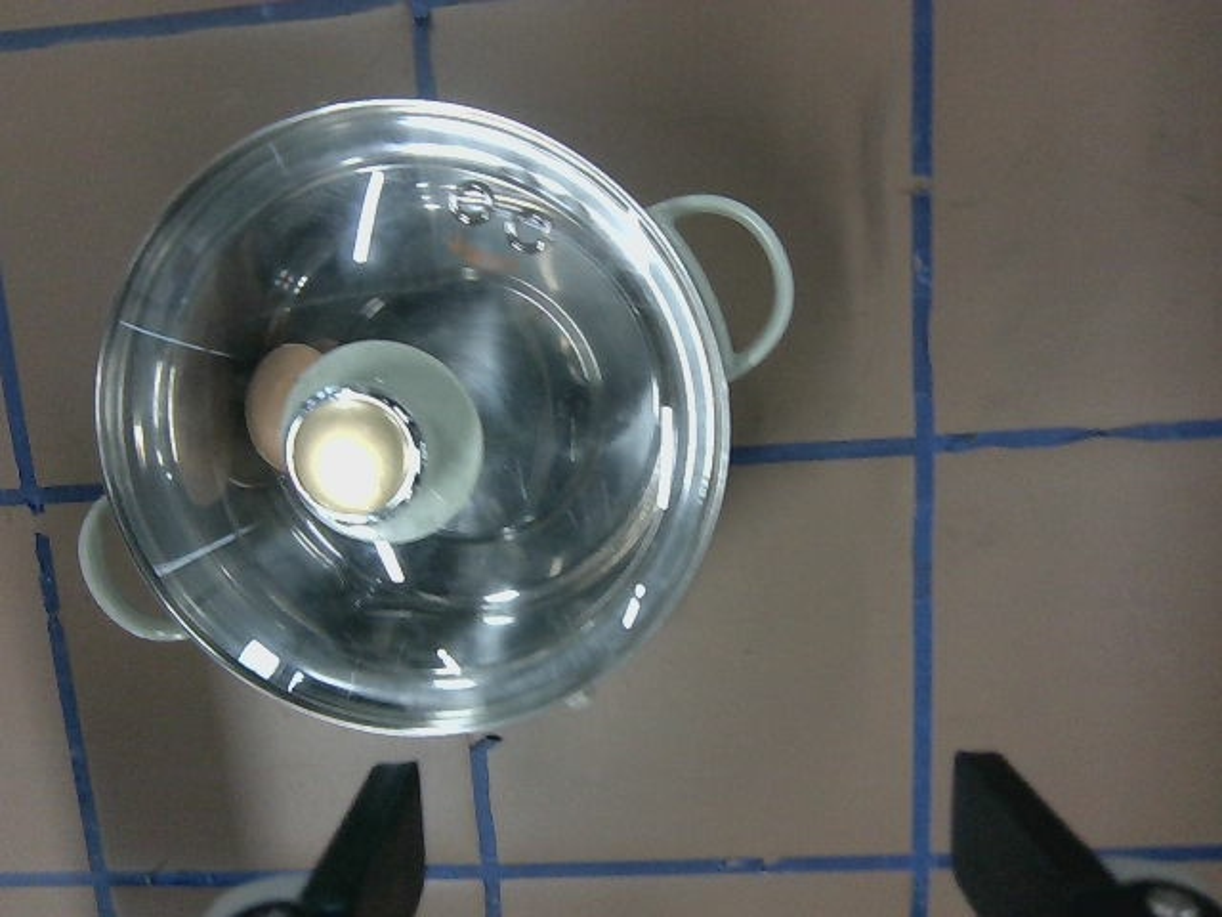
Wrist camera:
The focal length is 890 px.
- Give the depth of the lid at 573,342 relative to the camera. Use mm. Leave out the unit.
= 391
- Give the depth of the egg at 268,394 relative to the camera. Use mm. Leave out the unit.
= 387
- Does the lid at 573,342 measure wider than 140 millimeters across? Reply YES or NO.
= YES
